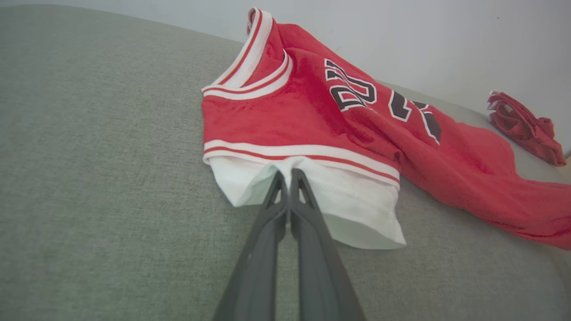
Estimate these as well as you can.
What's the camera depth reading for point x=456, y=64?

0.611 meters

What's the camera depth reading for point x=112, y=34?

0.251 meters

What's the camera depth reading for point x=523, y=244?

0.214 meters

